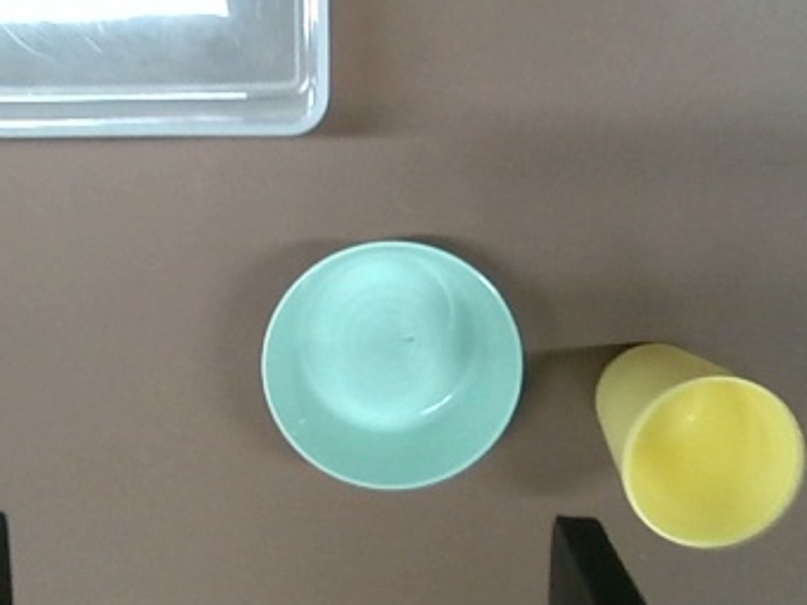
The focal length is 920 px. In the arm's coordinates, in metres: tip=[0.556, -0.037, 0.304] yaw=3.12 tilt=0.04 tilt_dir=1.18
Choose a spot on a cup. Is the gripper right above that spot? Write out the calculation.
Cup: at (706, 449)
Spot straight below the gripper: (325, 275)
Error right in the picture ≈ 0.180 m
Error up in the picture ≈ -0.082 m
Picture right, in the arm's axes = (cos(yaw), sin(yaw)) = (cos(3.12), sin(3.12)) = (-1.000, 0.022)
Picture up, in the arm's axes = (-sin(yaw), cos(yaw)) = (-0.022, -1.000)
Move = error right × picture right + error up × picture up = 0.180 × (-1.000, 0.022) + (-0.082) × (-0.022, -1.000) = (-0.178, 0.086) m
Target = tip + move = (0.556, -0.037) + (-0.178, 0.086) = (0.378, 0.049) m
Distance to move = √((-0.178)² + 0.086²) = 0.198 m
Lined up (within 0.02 m)? 0.198 ≥ 0.02, so no
